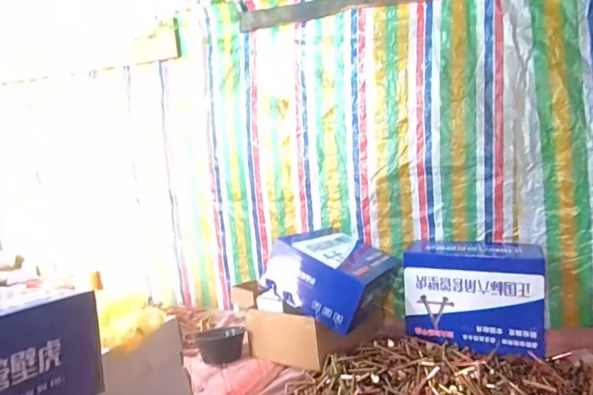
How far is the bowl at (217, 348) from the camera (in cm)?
128.6
